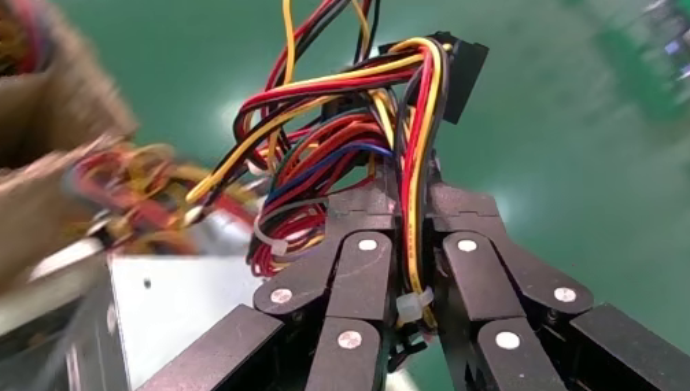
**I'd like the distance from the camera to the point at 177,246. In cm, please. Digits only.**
42.7

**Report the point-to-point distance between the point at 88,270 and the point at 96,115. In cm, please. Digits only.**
13.1

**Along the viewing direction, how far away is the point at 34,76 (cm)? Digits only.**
43.7

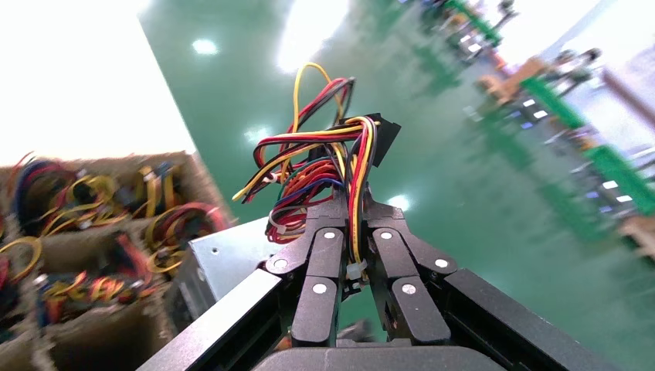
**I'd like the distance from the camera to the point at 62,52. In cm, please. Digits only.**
74.1

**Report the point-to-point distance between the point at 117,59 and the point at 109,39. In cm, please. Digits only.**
7.6

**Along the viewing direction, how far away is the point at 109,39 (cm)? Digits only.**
84.0

